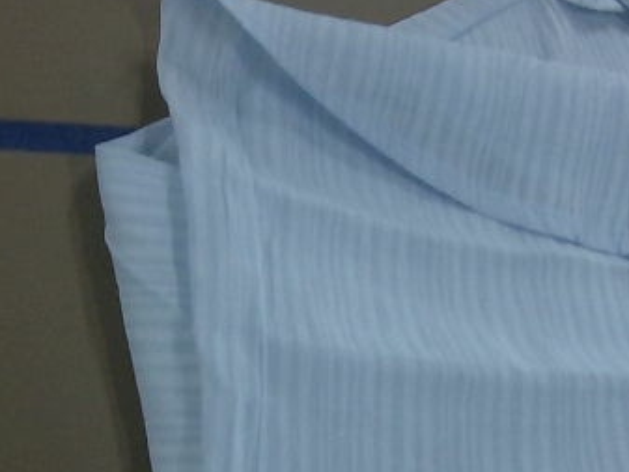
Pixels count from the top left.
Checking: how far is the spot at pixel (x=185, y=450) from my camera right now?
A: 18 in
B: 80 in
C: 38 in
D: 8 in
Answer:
D
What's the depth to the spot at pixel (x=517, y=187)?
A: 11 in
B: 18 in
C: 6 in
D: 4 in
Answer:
A
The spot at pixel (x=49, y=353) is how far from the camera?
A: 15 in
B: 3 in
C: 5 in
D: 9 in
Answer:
D
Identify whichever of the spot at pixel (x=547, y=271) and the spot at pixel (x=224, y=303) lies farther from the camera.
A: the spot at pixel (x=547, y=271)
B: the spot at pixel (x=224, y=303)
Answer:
A
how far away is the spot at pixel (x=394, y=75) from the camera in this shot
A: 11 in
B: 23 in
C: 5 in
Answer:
A
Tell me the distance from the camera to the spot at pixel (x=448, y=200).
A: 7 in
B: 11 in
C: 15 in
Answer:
B
